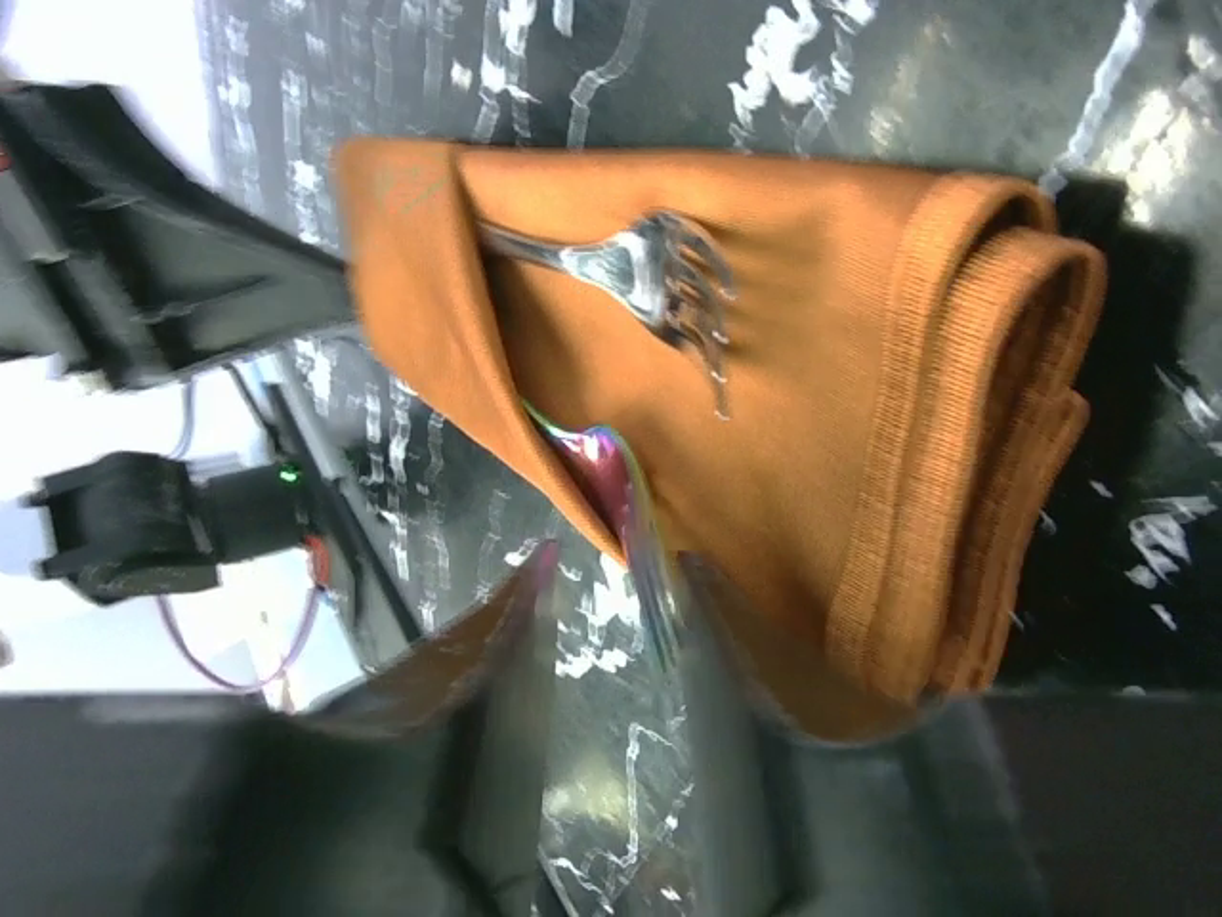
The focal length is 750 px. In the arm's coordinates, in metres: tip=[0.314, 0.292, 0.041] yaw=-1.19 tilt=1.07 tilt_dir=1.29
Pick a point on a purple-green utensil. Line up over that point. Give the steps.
Purple-green utensil: at (640, 512)
Spot straight below the gripper: (688, 540)
Error right in the image ≈ -0.013 m
Error up in the image ≈ 0.003 m
Image right, in the arm's axes = (cos(yaw), sin(yaw)) = (cos(-1.19), sin(-1.19)) = (0.372, -0.928)
Image up, in the arm's axes = (-sin(yaw), cos(yaw)) = (0.928, 0.372)
Move = error right × image right + error up × image up = -0.013 × (0.372, -0.928) + 0.003 × (0.928, 0.372) = (-0.002, 0.013) m
Goal = tip + move = (0.314, 0.292) + (-0.002, 0.013) = (0.312, 0.305) m
Distance to move = √((-0.002)² + 0.013²) = 0.013 m
Lined up to begin with (within 0.02 m)? 0.013 < 0.02, so yes
